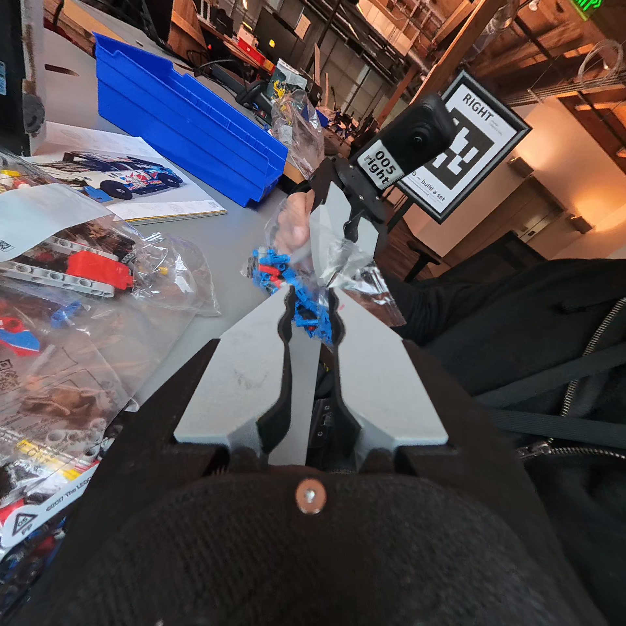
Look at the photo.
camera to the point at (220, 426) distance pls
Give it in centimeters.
6.6 centimeters
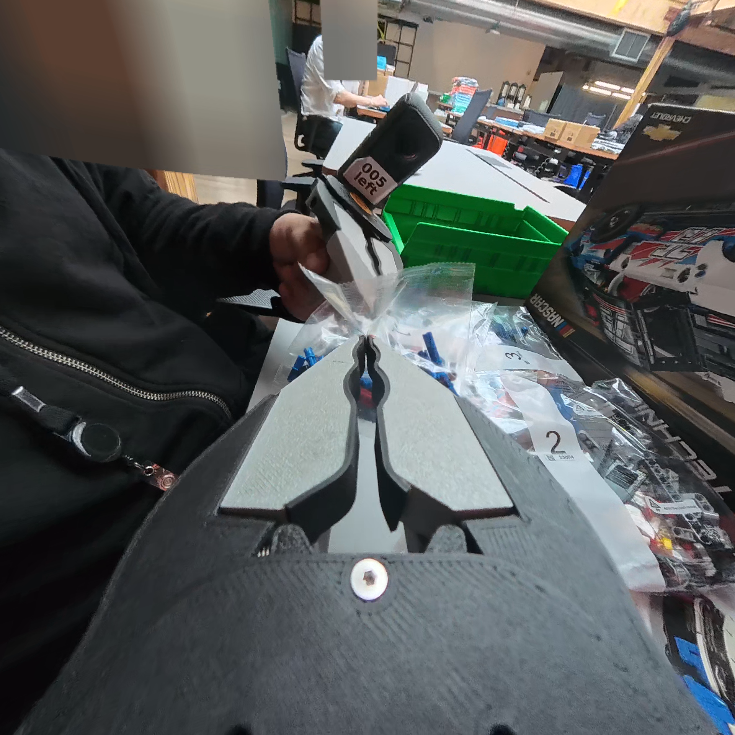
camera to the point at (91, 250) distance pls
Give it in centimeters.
24.1 centimeters
